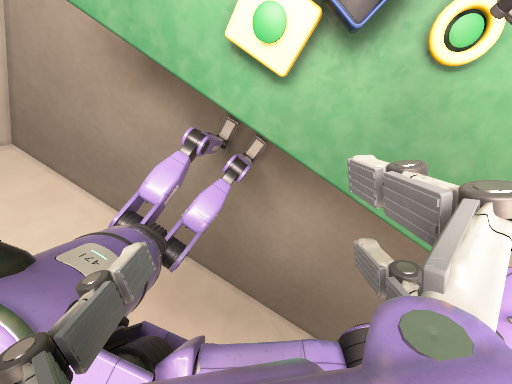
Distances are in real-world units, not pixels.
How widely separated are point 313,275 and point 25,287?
1710 mm

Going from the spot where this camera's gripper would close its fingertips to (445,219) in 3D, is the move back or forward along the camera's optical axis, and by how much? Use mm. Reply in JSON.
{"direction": "back", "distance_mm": 74}

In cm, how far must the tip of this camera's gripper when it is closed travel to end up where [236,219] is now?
157.0

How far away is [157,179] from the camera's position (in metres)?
0.825

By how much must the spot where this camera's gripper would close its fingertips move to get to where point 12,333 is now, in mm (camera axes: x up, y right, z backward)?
(-147, -297, -136)

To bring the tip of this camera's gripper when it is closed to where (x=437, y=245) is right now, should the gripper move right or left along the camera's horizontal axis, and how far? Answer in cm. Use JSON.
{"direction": "right", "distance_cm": 4.1}

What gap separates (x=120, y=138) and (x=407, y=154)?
173.2cm

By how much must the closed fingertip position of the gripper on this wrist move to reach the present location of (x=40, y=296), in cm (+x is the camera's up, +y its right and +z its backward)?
(-12.5, -31.0, -18.7)

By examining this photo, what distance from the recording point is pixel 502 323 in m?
0.190

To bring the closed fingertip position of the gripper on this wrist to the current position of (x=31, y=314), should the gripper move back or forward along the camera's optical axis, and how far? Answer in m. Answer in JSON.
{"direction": "forward", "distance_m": 0.164}

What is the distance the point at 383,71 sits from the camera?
1.601 ft

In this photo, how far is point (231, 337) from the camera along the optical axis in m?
1.728

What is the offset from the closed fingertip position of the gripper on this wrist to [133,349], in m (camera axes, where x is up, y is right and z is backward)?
(-0.200, -0.173, -0.185)

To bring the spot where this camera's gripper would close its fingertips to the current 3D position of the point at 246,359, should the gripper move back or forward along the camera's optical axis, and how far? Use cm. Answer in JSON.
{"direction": "forward", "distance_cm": 18.3}

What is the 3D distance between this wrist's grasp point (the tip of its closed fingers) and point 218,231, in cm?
170.3

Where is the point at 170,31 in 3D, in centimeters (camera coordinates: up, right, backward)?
(39.2, -20.9, -55.5)

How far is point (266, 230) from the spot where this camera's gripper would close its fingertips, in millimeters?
1554

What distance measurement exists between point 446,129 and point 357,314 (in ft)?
5.876

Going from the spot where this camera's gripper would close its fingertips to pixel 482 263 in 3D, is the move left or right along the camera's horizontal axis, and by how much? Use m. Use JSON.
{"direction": "right", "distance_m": 0.049}

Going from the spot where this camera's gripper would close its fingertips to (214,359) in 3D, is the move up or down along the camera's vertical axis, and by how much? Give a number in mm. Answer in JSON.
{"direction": "down", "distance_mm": 217}
